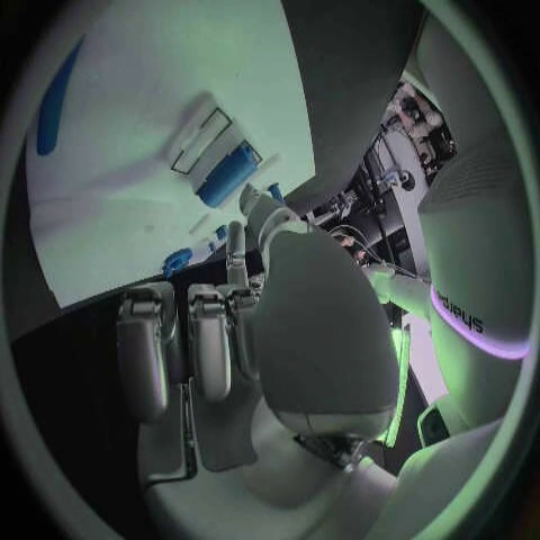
What's the range from the camera to the point at x=298, y=142? Answer in a sentence. -> It's roughly 17.3 centimeters from the lens.
What's the range from the camera to the point at x=195, y=251? Answer in a sentence. -> It's roughly 33.1 centimeters from the lens.
What's the range from the camera to the point at x=312, y=147? Answer in a sentence. -> It's roughly 19.8 centimeters from the lens.
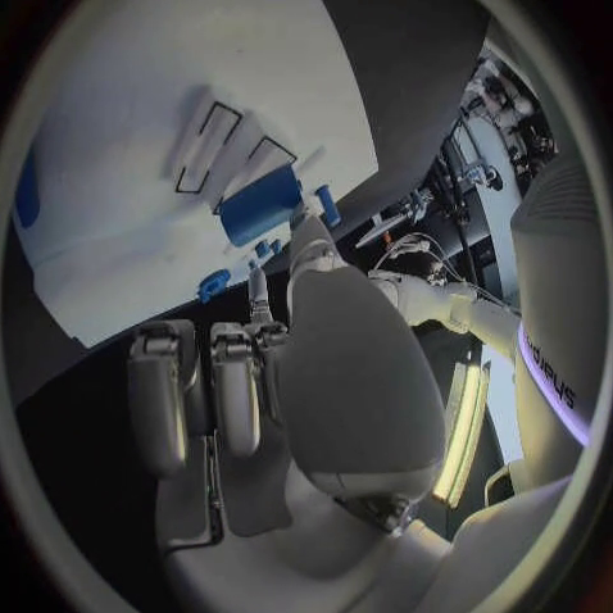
What's the range from the camera to the point at x=185, y=280? Answer in a sentence. -> It's roughly 22.2 centimeters from the lens.
What's the range from the camera to the point at x=385, y=158? Answer in a sentence. -> It's roughly 21.9 centimeters from the lens.
What's the range from the camera to the point at x=246, y=212? Answer in a sentence. -> It's roughly 11.2 centimeters from the lens.
